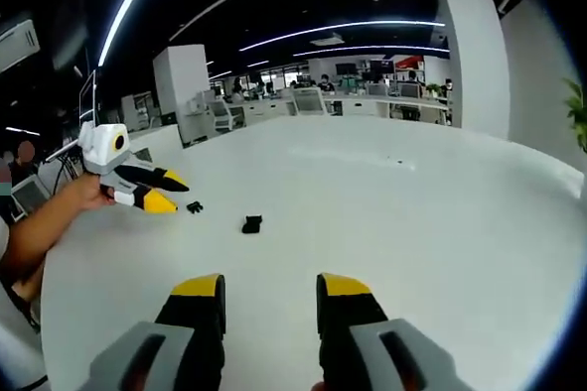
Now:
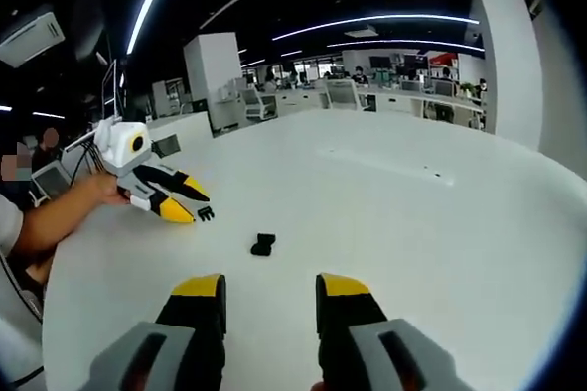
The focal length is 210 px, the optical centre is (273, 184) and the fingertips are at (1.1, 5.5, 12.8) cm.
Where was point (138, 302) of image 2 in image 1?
[131, 303]
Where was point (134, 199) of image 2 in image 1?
[118, 195]
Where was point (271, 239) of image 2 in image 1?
[258, 219]
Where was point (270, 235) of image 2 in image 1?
[258, 217]
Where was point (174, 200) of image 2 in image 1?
[157, 192]
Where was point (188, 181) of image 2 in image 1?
[168, 174]
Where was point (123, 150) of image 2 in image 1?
[106, 148]
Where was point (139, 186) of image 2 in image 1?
[122, 182]
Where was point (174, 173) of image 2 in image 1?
[153, 169]
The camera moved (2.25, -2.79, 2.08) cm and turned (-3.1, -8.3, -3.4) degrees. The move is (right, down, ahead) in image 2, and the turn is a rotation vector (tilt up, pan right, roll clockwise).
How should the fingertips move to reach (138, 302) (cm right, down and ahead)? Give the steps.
Match in image 1: (131, 303)
Lens distortion: too large to triangulate
Depth: about 15.3 cm
Right of the camera: about -13.5 cm
Down from the camera: about 11.9 cm
From the fingertips = (right, down, depth) - fingertips = (-13.5, 11.9, 15.3) - (1.1, 5.5, 12.8) = (-14.6, 6.4, 2.5) cm
Would closing now pinch that exact spot? no
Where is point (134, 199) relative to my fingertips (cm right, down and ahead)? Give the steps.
Match in image 1: (118, 195)
Lens distortion: too large to triangulate
Depth: about 25.6 cm
Right of the camera: about -20.1 cm
Down from the camera: about 2.3 cm
From the fingertips = (right, down, depth) - fingertips = (-20.1, 2.3, 25.6) - (1.1, 5.5, 12.8) = (-21.2, -3.2, 12.8) cm
Would closing now pinch that exact spot? no
